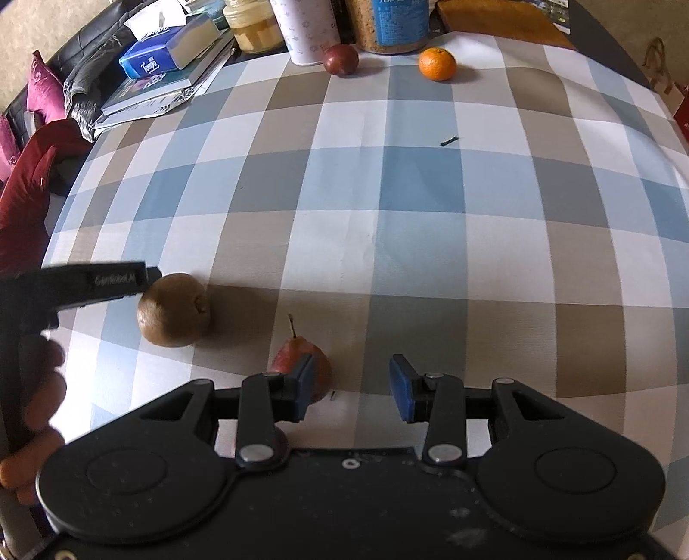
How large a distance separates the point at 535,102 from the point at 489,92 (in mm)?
48

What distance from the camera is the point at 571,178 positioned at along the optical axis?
215mm

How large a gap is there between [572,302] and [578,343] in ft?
0.10

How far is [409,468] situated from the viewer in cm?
5.3

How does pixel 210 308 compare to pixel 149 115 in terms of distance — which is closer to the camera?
pixel 210 308

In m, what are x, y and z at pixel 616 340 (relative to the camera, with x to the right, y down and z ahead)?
(0.188, 0.041, 0.169)

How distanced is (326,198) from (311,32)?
0.21m

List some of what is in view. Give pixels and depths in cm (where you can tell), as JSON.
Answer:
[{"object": "red pear", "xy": [321, 366]}, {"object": "brown kiwi", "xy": [175, 310], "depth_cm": 18.8}]

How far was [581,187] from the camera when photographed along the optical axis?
8.30 inches

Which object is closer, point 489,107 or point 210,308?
point 210,308

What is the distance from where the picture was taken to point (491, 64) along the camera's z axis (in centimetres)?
26.5

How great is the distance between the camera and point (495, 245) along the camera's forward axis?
0.683 feet

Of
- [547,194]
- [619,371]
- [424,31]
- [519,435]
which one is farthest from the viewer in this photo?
[424,31]

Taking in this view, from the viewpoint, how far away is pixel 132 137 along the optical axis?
1.126ft

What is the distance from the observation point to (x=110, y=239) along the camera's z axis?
0.919 feet

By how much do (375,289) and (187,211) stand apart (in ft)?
0.63

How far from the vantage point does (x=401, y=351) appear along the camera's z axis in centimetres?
19.6

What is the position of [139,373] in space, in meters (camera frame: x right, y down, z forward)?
(-0.181, 0.076, 0.221)
